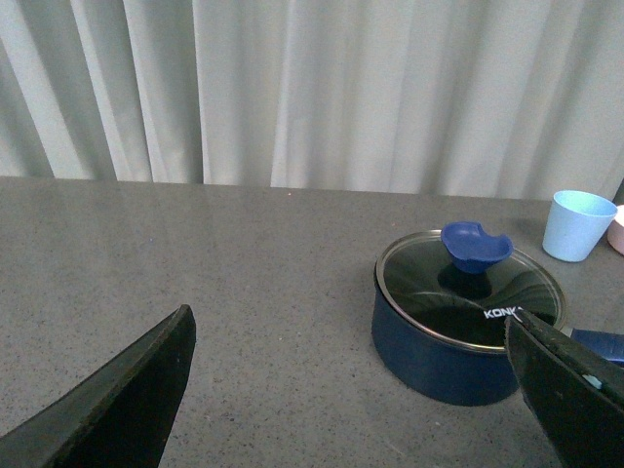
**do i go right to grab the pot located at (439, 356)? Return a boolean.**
true

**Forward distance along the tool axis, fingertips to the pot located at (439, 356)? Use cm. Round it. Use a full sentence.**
In the pointing direction, the distance still to close between the jaws and the pot located at (439, 356) is 15 cm.

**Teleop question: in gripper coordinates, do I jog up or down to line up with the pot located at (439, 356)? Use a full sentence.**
To aim directly at the pot located at (439, 356), the end effector must shift, in its own frame, down.

